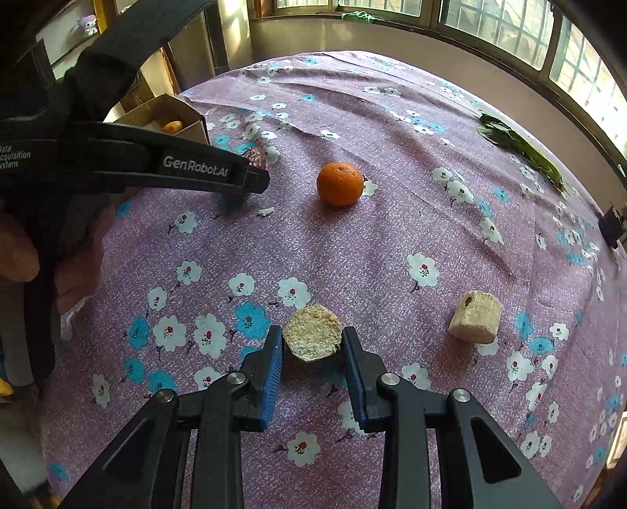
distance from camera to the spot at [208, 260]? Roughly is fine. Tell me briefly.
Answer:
Looks like 0.15 m.
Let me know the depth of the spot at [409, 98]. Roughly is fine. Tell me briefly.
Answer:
Roughly 0.28 m.
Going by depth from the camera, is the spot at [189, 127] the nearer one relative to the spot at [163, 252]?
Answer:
nope
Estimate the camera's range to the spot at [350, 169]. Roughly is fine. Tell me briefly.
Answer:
Around 0.16 m.
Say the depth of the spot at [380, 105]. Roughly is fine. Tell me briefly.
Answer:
About 0.24 m from the camera.
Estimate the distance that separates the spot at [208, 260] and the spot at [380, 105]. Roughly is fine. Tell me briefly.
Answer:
About 0.26 m, straight-line.
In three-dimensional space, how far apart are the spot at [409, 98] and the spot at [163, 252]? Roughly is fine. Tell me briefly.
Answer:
Close to 0.39 m.
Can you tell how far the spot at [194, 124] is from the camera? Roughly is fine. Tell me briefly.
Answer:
Its depth is about 0.19 m.
